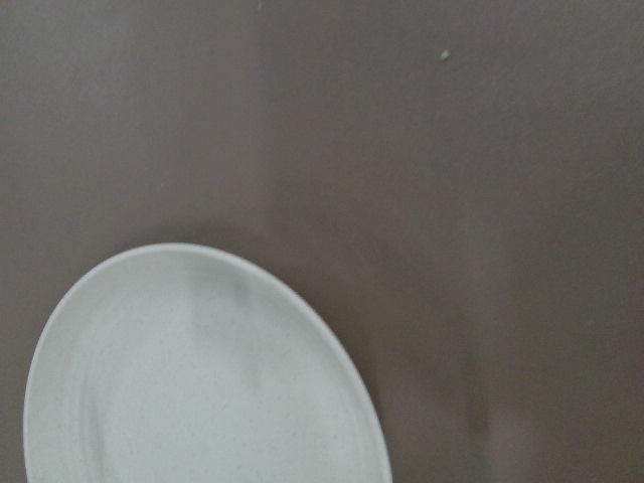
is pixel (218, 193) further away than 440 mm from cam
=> Nope.
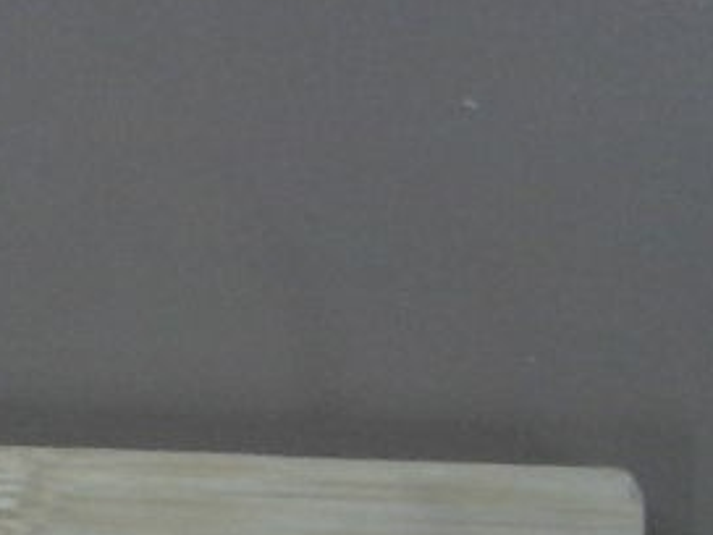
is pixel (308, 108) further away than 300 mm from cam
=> Nope.
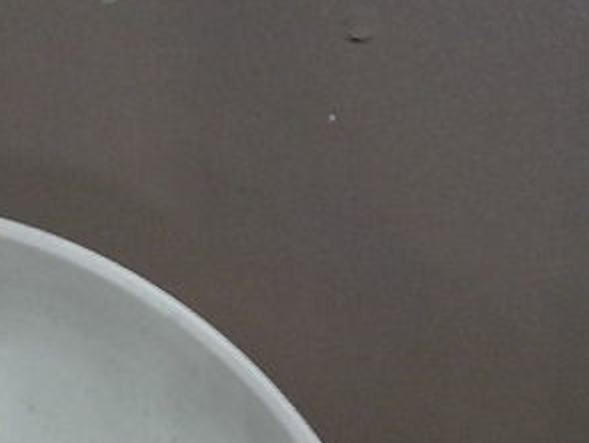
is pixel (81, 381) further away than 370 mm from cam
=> Nope.
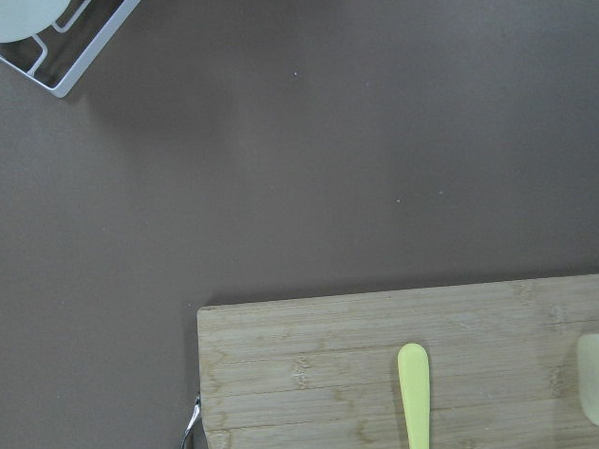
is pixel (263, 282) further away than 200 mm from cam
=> Yep.
